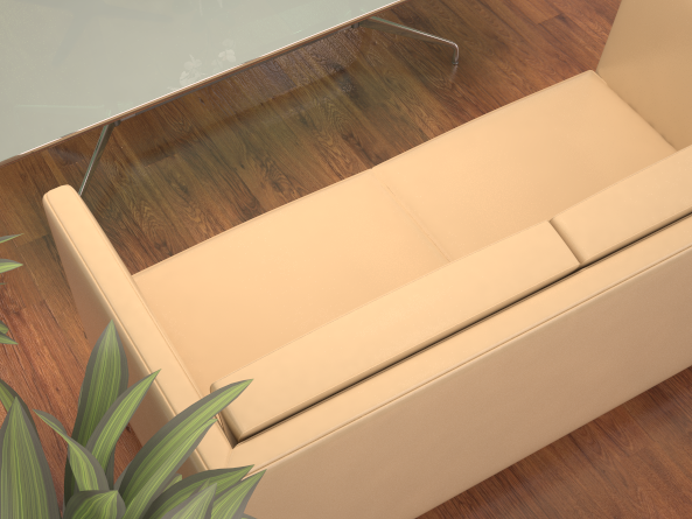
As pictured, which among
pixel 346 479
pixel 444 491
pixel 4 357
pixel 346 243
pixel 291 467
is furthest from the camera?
pixel 4 357

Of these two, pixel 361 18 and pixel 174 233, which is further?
pixel 174 233

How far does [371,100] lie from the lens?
3641mm

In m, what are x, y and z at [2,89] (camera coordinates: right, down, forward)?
(-0.94, -0.47, 2.83)

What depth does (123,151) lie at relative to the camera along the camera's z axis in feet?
11.4

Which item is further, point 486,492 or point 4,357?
point 4,357

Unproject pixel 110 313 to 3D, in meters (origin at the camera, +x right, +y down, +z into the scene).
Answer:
(-0.48, 0.11, 2.09)

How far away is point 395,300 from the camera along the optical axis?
2057 millimetres

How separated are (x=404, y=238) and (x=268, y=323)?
442 millimetres

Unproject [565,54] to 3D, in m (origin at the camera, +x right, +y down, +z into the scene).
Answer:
(0.77, -0.72, 3.80)

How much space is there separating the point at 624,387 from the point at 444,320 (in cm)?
77

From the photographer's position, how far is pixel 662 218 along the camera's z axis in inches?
87.7

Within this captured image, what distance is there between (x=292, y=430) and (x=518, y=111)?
56.6 inches

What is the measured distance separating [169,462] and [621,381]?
5.03ft

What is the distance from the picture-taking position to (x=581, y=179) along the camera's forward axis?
2.84 meters

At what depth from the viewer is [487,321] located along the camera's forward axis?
208 cm

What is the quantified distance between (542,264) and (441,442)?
433 millimetres

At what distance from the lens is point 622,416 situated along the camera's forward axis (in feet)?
9.39

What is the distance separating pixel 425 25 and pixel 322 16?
0.95 m

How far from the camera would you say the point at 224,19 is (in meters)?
3.02

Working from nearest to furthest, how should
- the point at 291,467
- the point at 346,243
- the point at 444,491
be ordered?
the point at 291,467 < the point at 444,491 < the point at 346,243

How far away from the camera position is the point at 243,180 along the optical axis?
11.2 ft

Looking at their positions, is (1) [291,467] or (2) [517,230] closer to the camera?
(1) [291,467]
